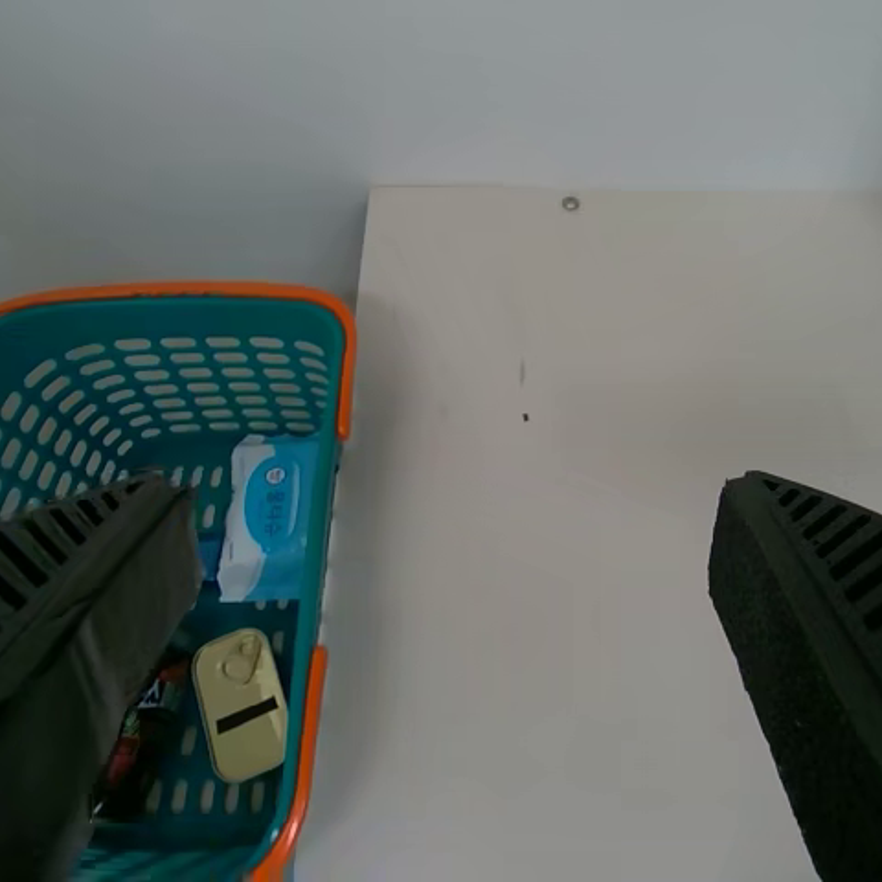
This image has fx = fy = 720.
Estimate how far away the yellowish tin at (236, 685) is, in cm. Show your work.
Actual span ≈ 9.9 cm
Edges: (225, 636), (258, 776)
Apparent span = sqrt((258 - 225)^2 + (776 - 636)^2) = 144 px
Distance = focal length * actual span / apparent span = 720 * 9.9 / 144 = 49.5 cm
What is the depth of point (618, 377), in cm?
52.3
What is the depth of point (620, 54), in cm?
50.1
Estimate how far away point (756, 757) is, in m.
0.407
